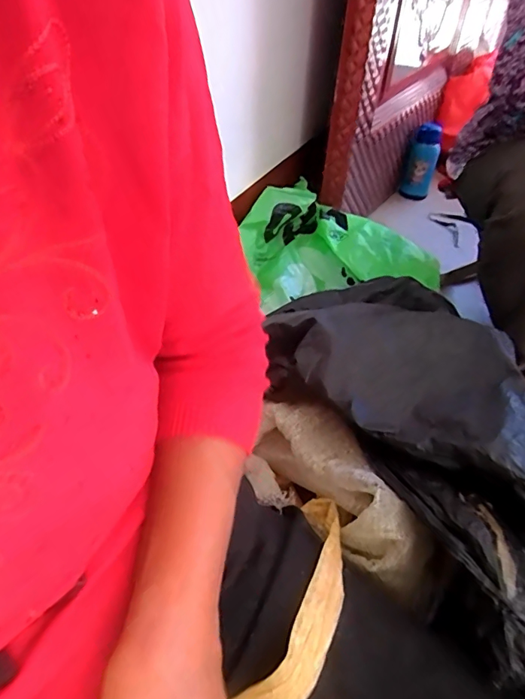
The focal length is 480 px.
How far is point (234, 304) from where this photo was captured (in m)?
0.313

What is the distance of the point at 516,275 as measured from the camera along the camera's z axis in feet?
2.067

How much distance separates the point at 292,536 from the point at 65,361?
0.264m

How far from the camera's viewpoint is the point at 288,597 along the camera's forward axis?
34.1 centimetres

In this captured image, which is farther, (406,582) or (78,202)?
(406,582)

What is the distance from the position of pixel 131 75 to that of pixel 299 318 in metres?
0.380

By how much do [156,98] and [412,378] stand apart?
389mm

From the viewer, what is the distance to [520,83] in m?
0.596

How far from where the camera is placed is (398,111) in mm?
1286

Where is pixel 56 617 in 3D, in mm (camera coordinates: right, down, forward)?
(-97, 127, 228)

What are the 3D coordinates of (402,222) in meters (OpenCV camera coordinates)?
(0.429, -0.388, 1.479)

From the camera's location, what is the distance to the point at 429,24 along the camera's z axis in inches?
43.91

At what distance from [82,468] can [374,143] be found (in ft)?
3.892

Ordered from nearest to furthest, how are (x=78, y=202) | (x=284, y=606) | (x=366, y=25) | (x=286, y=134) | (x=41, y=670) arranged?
(x=78, y=202) → (x=41, y=670) → (x=284, y=606) → (x=366, y=25) → (x=286, y=134)

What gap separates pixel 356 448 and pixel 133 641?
30.5 centimetres

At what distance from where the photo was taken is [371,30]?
88.8cm

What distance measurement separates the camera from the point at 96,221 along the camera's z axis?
0.590 ft

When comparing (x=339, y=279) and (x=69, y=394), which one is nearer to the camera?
(x=69, y=394)

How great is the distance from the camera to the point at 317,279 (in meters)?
1.046

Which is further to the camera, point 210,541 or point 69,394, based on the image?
point 210,541

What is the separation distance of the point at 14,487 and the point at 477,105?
1528 mm

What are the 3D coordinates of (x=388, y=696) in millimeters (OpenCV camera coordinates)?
(83, 227, 317)

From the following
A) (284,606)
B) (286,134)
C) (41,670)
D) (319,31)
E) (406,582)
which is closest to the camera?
(41,670)
